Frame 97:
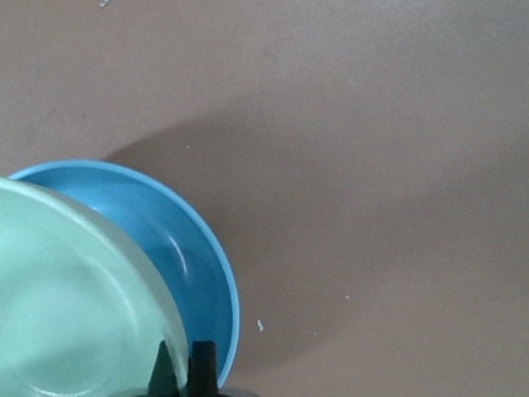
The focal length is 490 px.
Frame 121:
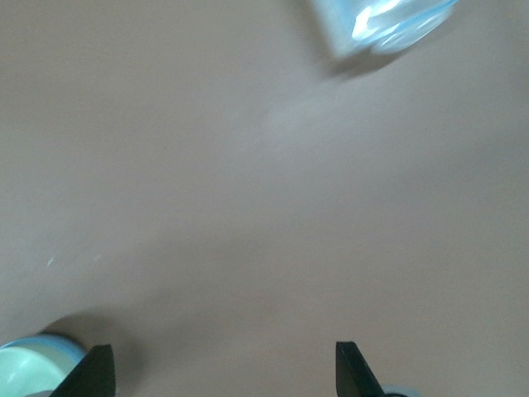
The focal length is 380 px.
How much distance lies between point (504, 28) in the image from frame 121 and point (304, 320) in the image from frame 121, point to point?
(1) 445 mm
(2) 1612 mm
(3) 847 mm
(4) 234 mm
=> 1
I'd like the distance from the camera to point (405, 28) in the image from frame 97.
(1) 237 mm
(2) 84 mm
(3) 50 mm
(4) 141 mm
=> 1
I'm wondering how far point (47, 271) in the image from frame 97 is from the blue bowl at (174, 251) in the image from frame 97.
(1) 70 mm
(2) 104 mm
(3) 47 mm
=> 1
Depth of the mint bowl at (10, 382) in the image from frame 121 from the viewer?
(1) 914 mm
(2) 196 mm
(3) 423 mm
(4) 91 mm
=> 3
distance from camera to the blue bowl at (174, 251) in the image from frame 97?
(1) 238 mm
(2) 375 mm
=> 1
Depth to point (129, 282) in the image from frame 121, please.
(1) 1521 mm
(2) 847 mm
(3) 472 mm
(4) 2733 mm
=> 3
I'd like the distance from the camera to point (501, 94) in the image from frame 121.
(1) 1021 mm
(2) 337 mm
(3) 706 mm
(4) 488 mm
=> 4
